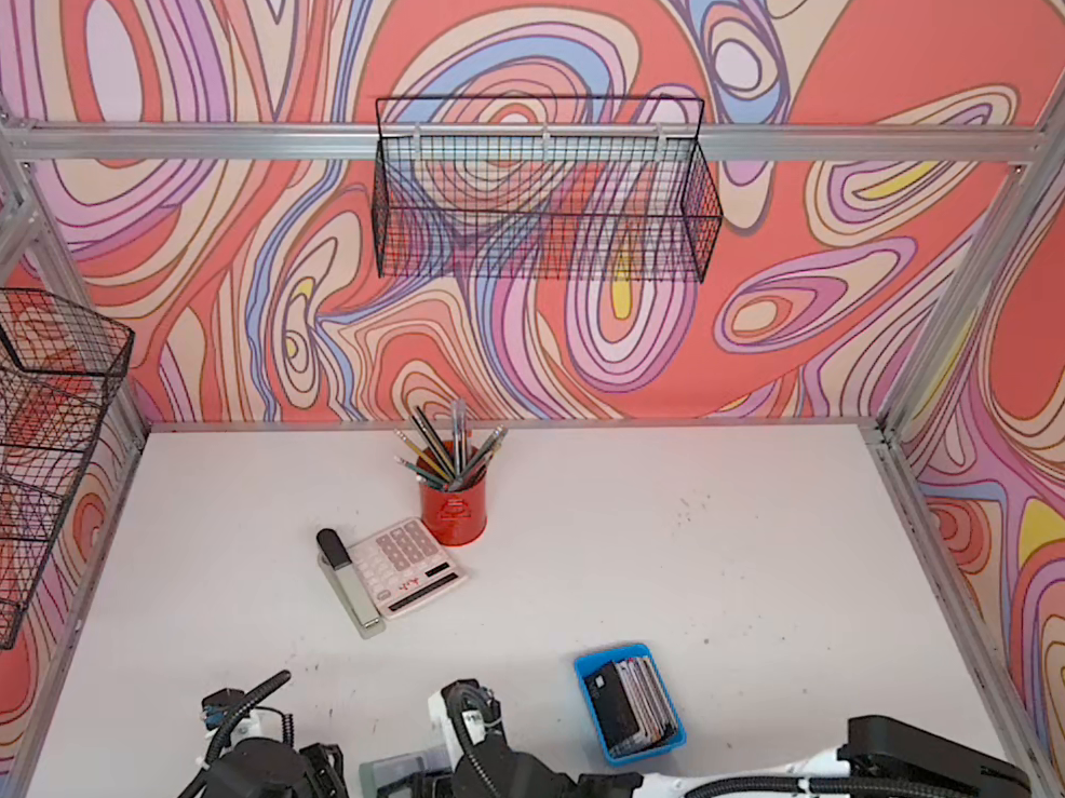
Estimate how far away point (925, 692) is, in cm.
96.0
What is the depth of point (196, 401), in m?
1.246
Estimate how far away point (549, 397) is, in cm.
126.5
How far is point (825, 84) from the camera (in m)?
0.907
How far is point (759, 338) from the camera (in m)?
1.179
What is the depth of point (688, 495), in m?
1.154
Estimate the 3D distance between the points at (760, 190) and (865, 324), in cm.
29.1
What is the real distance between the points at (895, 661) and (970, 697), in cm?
9.2
